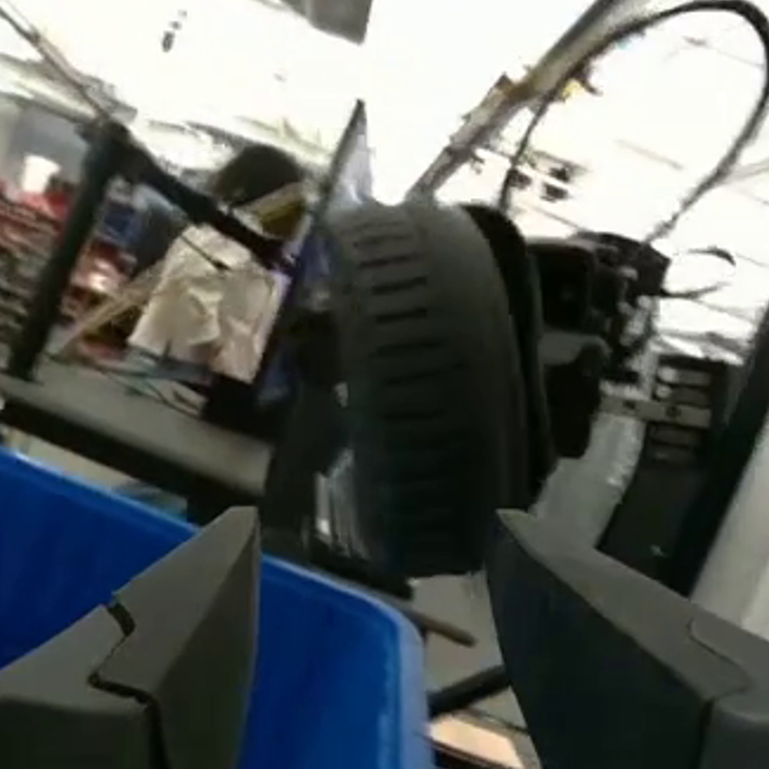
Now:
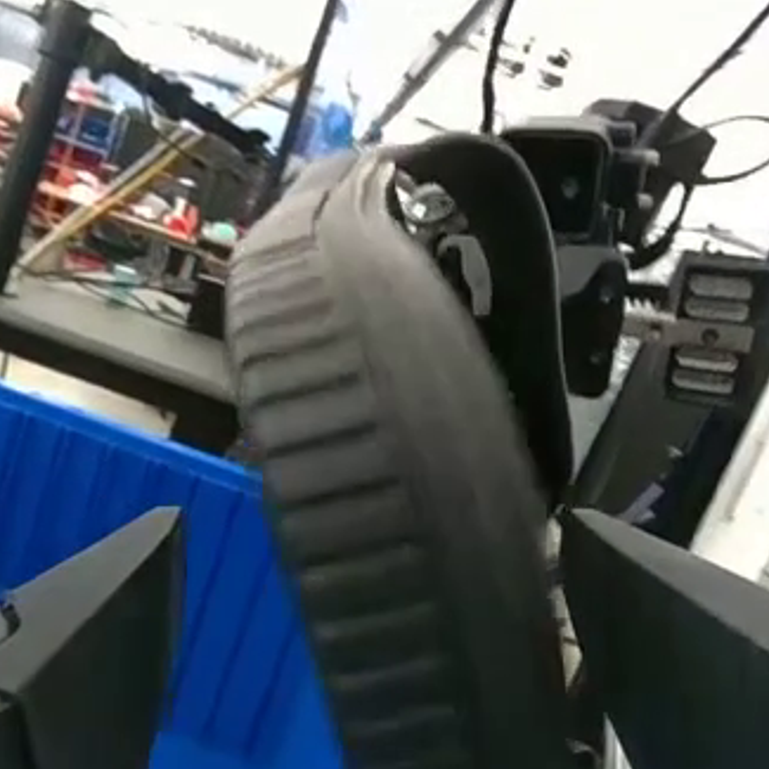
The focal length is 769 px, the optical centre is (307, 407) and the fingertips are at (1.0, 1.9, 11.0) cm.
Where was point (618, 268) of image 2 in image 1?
[599, 352]
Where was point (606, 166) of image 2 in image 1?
[594, 277]
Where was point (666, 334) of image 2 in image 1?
[639, 411]
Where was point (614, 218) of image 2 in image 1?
[601, 323]
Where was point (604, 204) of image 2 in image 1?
[593, 308]
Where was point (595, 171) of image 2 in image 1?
[586, 280]
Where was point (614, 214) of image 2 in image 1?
[602, 320]
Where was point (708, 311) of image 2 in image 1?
[674, 394]
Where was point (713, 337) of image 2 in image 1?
[675, 413]
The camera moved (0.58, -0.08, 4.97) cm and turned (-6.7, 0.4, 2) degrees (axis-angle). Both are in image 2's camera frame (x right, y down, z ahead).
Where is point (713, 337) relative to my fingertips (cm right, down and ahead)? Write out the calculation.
Match in image 1: (675, 413)
Lens distortion: small
Corrected for the turn = (675, 413) rotated by (6.7, -0.4, -2) degrees = (669, 310)
Disparity in x = 669 - 713 = -44 px
Pixels from centre = 669 - 307 = 362 px
Depth = (focal length * move right - pixels from centre * move ahead) / disparity = (769 * 0.58 - 362 * 4.97) / (-44) = (446.02 - 1799.14) / (-44) = -1353.12 / (-44) = 30.8 cm
Right of the camera: about 16.5 cm
Down from the camera: about -2.8 cm
Offset = (right, down, depth) - fingertips = (16.5, -2.8, 30.8) - (1.0, 1.9, 11.0) = (15.5, -4.7, 19.8) cm
Between the fingers? no
